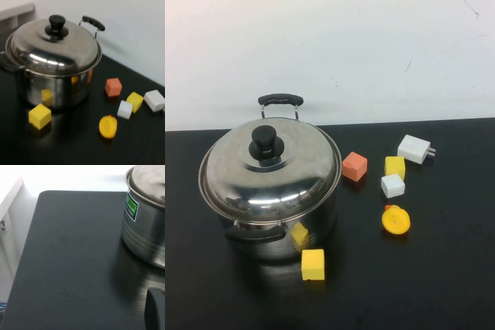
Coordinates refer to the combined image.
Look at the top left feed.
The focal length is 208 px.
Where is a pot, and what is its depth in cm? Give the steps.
Position in the image: (52, 90)
Edge pixels: (6, 43), (91, 79)
Span in the image = √((91 − 6)² + (79 − 43)²) = 92 px
Physical span ≈ 21.3 cm
Depth = focal length × physical span ÷ span in the image = 208 × 21.3 ÷ 92 = 48.2 cm
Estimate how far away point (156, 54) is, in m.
0.678
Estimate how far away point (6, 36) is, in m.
0.699
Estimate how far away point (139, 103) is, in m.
0.575
